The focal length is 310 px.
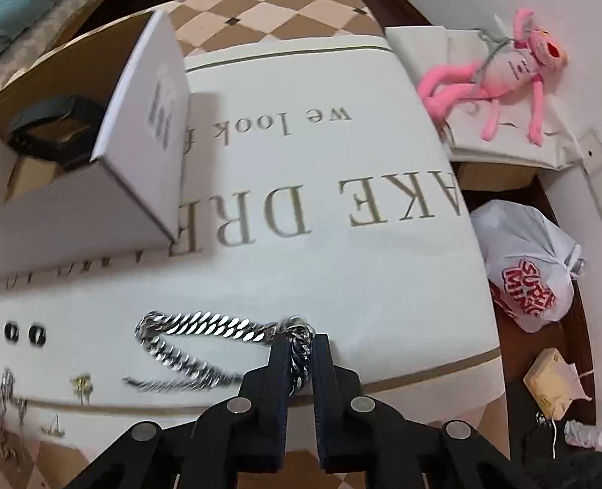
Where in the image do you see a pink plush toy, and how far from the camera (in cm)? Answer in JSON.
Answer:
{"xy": [498, 75], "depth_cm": 48.3}

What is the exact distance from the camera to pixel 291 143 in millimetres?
166

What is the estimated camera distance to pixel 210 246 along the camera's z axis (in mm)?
144

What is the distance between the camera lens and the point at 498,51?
47.7 cm

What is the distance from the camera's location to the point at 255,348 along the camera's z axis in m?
0.126

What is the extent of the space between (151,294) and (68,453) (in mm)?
107

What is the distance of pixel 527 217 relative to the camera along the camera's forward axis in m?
0.486

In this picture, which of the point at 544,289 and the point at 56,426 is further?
the point at 544,289

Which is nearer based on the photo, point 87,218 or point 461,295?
point 87,218

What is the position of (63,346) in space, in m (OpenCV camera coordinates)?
(-0.129, 0.052, 0.124)

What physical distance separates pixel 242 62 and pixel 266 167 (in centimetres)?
10.5

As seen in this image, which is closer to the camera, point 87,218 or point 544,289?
point 87,218

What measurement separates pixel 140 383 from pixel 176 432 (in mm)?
66

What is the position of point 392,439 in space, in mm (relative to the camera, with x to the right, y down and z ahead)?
(22, 46, 61)

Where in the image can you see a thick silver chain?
[197,326]

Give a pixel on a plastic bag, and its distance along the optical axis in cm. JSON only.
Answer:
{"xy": [528, 266], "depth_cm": 42.6}

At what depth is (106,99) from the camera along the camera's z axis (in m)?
0.168

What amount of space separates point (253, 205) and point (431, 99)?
0.427m

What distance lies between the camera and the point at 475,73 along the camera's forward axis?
519mm

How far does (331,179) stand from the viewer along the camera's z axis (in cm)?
15.7
